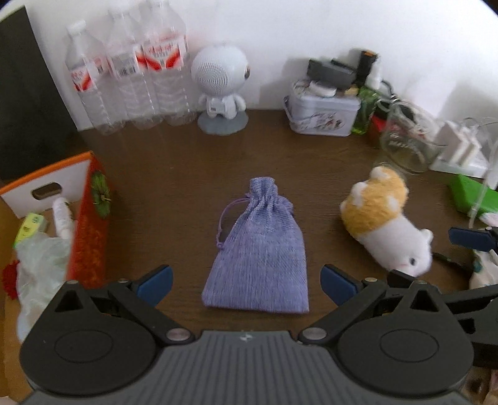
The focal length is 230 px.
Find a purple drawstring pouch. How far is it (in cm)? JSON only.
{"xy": [260, 249], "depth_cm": 19.7}
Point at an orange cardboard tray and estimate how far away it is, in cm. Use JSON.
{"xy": [89, 224], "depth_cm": 19.6}
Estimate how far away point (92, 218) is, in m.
0.206
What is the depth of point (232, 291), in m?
0.189
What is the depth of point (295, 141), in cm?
33.1
